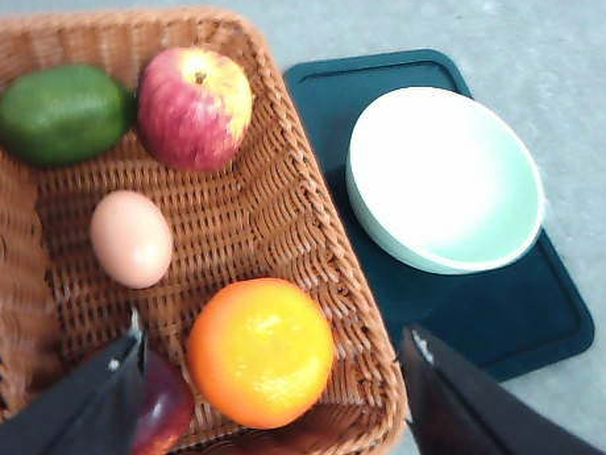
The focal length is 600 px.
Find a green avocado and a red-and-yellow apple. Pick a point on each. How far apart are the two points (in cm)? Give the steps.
Green avocado: at (59, 116), depth ≈ 34.2 cm
Red-and-yellow apple: at (194, 94), depth ≈ 34.7 cm
Difference across the image ≈ 7.7 cm
Depth difference = 34.7 - 34.2 = 0.5 cm
Straight-line distance = sqrt(difference across the image^2 + depth difference^2) = sqrt(7.7^2 + 0.5^2) = 7.7 cm
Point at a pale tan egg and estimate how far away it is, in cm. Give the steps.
Pixel: (129, 230)
Edges: (109, 194), (153, 282)
Size in pixels = sqrt((153 - 109)^2 + (282 - 194)^2) = 98 px
Actual size ≈ 5.7 cm
Depth = focal length * actual size / size in pixels = 600 * 5.7 / 98 = 34.9 cm
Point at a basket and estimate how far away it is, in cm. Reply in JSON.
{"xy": [256, 216], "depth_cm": 39.5}
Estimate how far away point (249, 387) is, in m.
0.295
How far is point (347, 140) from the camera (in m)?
0.465
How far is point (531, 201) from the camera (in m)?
0.416
